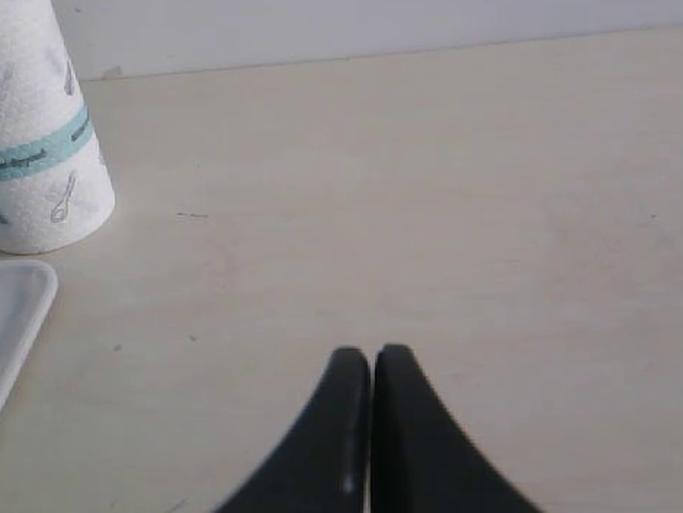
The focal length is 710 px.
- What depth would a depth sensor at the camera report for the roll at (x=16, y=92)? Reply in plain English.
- Roughly 40.3 centimeters from the viewpoint.
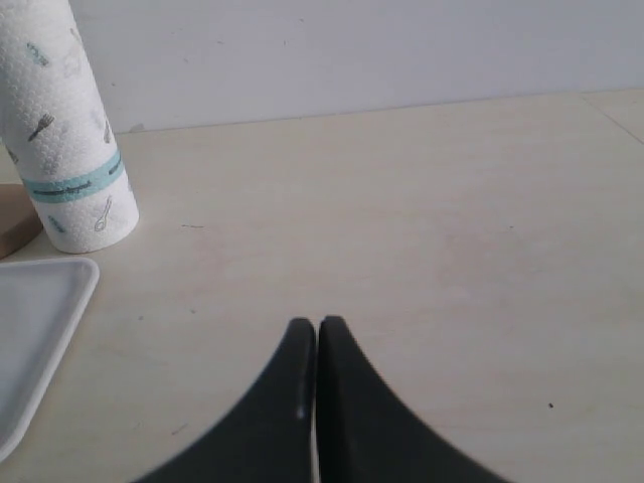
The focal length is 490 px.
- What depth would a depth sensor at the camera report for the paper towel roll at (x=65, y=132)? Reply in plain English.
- Roughly 39.3 centimeters from the viewpoint.
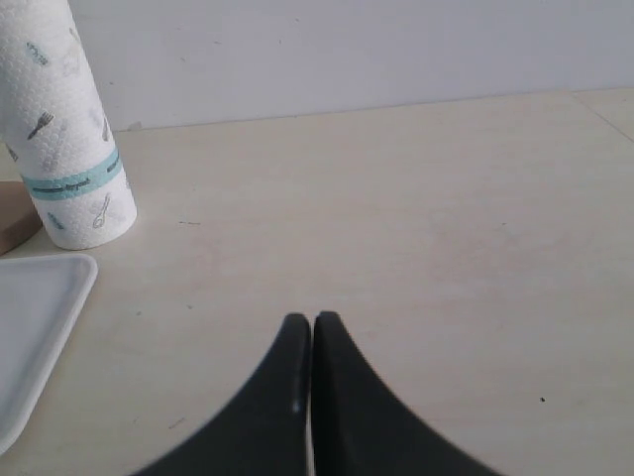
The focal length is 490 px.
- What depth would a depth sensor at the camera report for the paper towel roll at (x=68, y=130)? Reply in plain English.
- Roughly 39.6 centimeters from the viewpoint.
